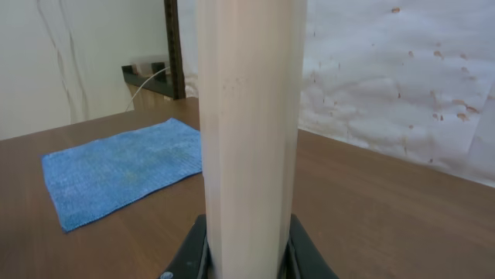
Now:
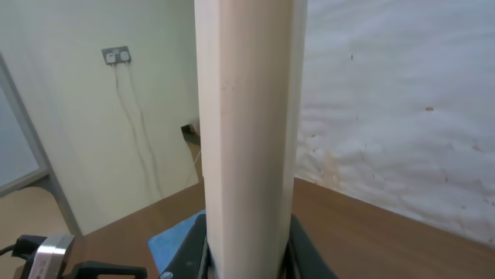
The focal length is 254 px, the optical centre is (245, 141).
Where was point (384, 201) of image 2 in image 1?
[330, 129]
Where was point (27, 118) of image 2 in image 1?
out of view
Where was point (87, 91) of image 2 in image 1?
out of view
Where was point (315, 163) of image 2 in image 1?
hidden
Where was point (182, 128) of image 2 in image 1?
[123, 67]
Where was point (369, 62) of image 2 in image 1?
out of view
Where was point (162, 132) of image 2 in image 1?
[97, 68]
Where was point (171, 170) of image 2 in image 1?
[106, 114]
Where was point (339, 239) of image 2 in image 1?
hidden
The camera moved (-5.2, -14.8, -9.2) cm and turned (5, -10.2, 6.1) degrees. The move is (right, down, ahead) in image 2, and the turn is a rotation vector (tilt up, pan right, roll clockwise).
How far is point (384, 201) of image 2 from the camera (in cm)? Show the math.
Match in image 1: (330, 129)
Lens distortion: small
With the camera's turn undone = (330, 129) rotated by (-5, 10.2, -6.1) degrees = (383, 139)
Disparity in y = 139 - 201 = -62 px
Pixels from centre = 139 - 141 = -2 px
Depth = (focal length * move down - pixels from centre * move ahead) / disparity = (254 * (-14.8) - (-2) * (-9.2)) / (-62) = (-3759.2 - 18.4) / (-62) = -3777.6 / (-62) = 60.9 cm
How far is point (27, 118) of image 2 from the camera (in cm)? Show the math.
Match in image 1: out of view, so can't triangulate
Depth: about 124.3 cm
